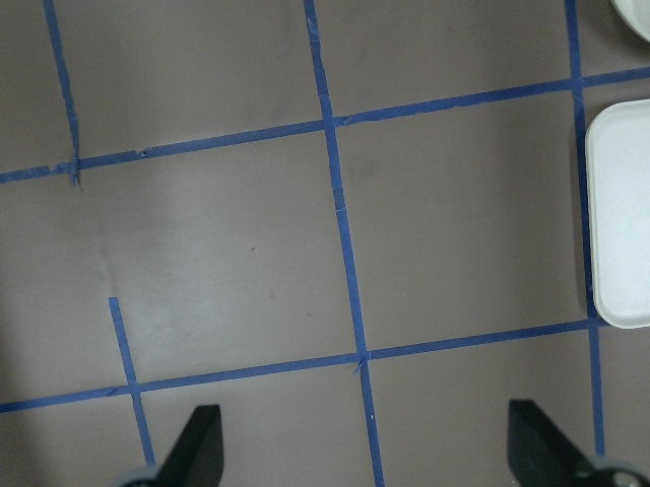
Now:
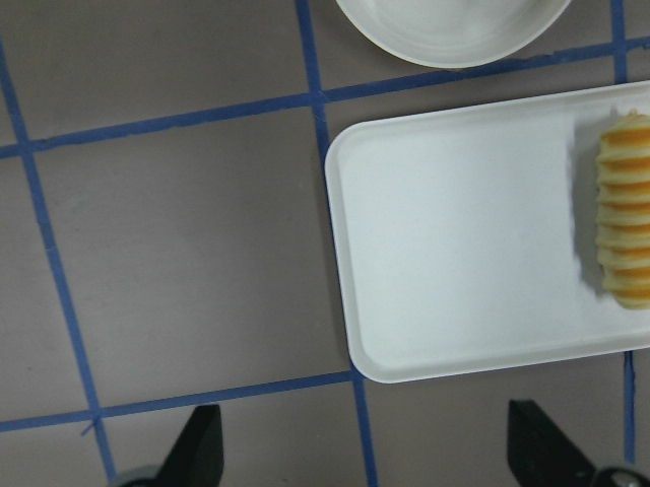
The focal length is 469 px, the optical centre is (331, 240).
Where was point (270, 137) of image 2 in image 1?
[536, 115]
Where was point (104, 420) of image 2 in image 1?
[368, 362]
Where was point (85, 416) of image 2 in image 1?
[352, 358]
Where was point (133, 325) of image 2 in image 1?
[403, 277]
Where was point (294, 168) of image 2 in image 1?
[553, 142]
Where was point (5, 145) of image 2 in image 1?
[313, 121]
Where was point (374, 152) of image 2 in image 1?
[622, 128]
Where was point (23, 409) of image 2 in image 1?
[298, 352]
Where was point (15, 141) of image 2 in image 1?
[321, 117]
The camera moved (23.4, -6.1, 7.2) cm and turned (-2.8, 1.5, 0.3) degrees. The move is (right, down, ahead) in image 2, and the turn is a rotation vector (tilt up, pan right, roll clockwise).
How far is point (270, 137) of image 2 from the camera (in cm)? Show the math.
In image 1: (536, 115)
Lens distortion: small
With the camera's turn undone = (536, 115) rotated by (2.8, -1.5, -0.3) degrees = (524, 91)
Disparity in x = 524 - 270 = 254 px
Pixels from centre = 524 - 331 = 193 px
Depth = (focal length * move right - pixels from centre * move ahead) / disparity = (469 * 23.4 - 193 * 7.2) / 254 = (10974.6 - 1389.6) / 254 = 9585 / 254 = 37.7 cm
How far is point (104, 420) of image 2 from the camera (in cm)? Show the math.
In image 1: (368, 362)
Lens distortion: small
With the camera's turn undone = (368, 362) rotated by (2.8, -1.5, -0.3) degrees = (356, 337)
Disparity in x = 356 - 104 = 252 px
Pixels from centre = 356 - 331 = 25 px
Depth = (focal length * move right - pixels from centre * move ahead) / disparity = (469 * 23.4 - 25 * 7.2) / 252 = (10974.6 - 180) / 252 = 10794.6 / 252 = 42.8 cm
